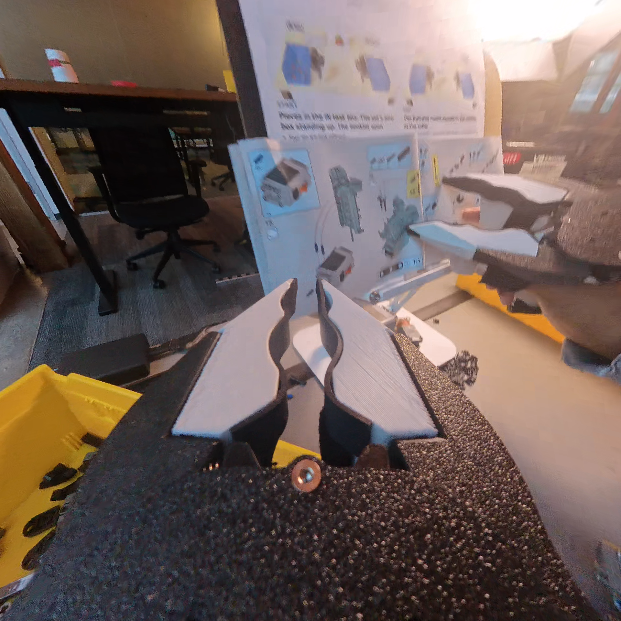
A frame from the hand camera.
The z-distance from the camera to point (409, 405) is 7 centimeters.
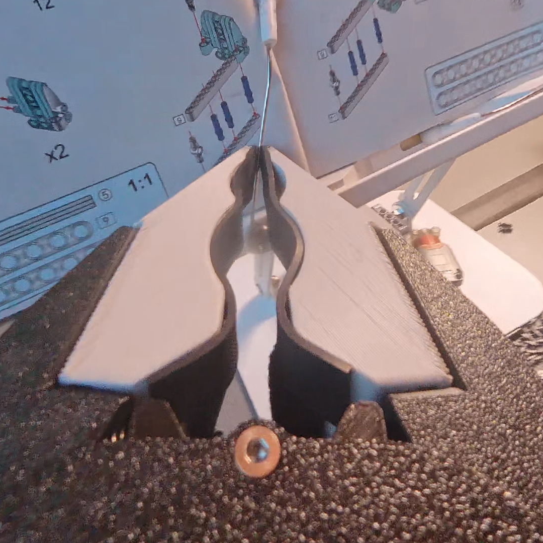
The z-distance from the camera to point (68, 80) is 12 centimeters.
